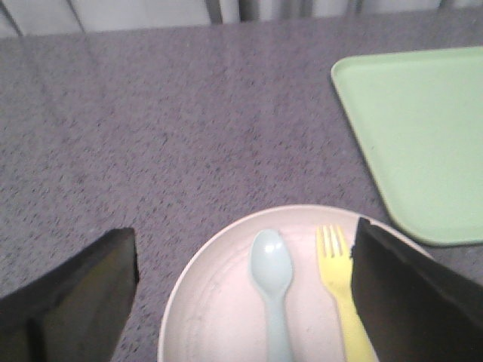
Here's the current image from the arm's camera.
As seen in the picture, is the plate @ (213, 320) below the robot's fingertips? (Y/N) Y.
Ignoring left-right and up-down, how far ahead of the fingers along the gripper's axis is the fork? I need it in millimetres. About 148 mm, forward only.
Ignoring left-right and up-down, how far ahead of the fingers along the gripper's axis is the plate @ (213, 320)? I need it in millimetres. About 111 mm, forward only.
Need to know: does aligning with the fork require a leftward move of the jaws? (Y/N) N.
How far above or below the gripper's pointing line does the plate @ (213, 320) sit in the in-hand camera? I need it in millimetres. Moving 123 mm down aligns it.
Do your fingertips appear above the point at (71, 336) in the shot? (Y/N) Y.
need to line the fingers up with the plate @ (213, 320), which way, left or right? That's left.
